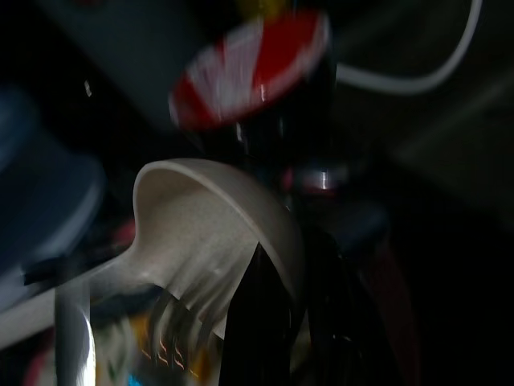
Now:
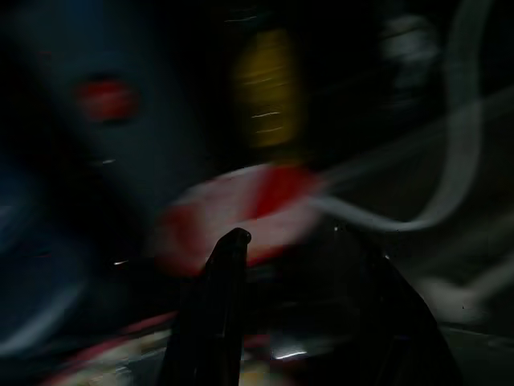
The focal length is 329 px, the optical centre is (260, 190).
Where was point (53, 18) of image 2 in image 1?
out of view
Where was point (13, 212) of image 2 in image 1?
[15, 110]
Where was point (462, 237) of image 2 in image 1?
[477, 88]
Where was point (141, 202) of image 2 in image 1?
[142, 89]
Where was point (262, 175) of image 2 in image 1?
[263, 28]
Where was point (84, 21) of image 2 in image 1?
out of view
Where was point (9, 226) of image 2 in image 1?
[16, 123]
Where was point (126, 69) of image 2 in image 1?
out of view
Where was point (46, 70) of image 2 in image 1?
out of view
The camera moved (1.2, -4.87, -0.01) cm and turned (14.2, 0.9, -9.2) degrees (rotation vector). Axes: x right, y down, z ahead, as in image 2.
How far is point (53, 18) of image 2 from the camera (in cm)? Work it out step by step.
In image 1: out of view, so can't triangulate
Depth ≈ 25.3 cm
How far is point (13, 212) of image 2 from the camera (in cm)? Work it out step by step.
In image 1: (15, 110)
Lens distortion: small
Corrected for the turn = (15, 110) rotated by (-14.2, -0.9, 9.2) degrees = (27, 155)
Parallax in y = 155 - 212 = -57 px
Pixels from centre = 155 - 190 = -35 px
Depth = (focal length × move down - pixels from centre × move ahead) / parallax = (329 × (-4.87) - (-35) × (-0.01)) / (-57) = (-1602.23 - 0.35) / (-57) = -1602.58 / (-57) = 28.1 cm
